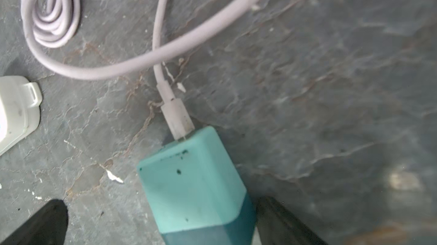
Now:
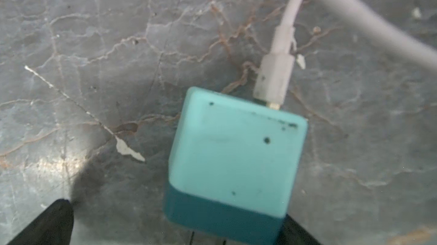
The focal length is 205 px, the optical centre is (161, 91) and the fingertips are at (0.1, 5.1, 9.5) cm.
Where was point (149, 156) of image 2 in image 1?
[124, 178]
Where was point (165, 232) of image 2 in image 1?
[150, 232]
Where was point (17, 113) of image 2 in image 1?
[68, 165]
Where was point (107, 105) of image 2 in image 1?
[96, 151]
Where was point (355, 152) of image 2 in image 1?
[258, 148]
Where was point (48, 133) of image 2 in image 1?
[81, 173]
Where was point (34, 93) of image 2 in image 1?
[70, 153]
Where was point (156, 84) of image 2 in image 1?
[112, 132]
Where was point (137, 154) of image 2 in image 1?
[118, 179]
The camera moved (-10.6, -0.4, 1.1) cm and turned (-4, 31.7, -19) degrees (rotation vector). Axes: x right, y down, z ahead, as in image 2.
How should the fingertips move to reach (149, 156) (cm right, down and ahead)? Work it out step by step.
Same point in image 1: (124, 178)
Lens distortion: small
With the camera's turn undone = (124, 178) rotated by (4, -31.7, 19) degrees = (-56, 145)
Shift in x = -56 - 149 = -205 px
Pixels from centre = -56 - 161 = -217 px
Depth = (focal length * move right - pixels from centre * move ahead) / shift = (205 * (-10.6) - (-217) * 1.1) / (-205) = (-2173 - (-238.7)) / (-205) = -1934.3 / (-205) = 9.4 cm
Right of the camera ≈ -0.6 cm
Down from the camera ≈ 2.8 cm
Offset = (right, down, depth) - fingertips = (-0.6, 2.8, 9.4) - (0.1, 5.1, 9.5) = (-0.7, -2.3, -0.1) cm
Is that point where the fingertips would close? no
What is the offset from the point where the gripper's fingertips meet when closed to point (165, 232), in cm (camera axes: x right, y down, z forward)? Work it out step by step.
Same point in image 1: (150, 232)
Lens distortion: small
With the camera's turn undone = (150, 232) rotated by (4, -31.7, 19) degrees = (-36, 213)
Shift in x = -36 - 165 = -201 px
Pixels from centre = -36 - 161 = -197 px
Depth = (focal length * move right - pixels from centre * move ahead) / shift = (205 * (-10.6) - (-197) * 1.1) / (-201) = (-2173 - (-216.7)) / (-201) = -1956.3 / (-201) = 9.7 cm
Right of the camera ≈ 0.1 cm
Down from the camera ≈ 6.2 cm
Offset = (right, down, depth) - fingertips = (0.1, 6.2, 9.7) - (0.1, 5.1, 9.5) = (0.0, 1.1, 0.2) cm
Is that point where the fingertips would close? maybe
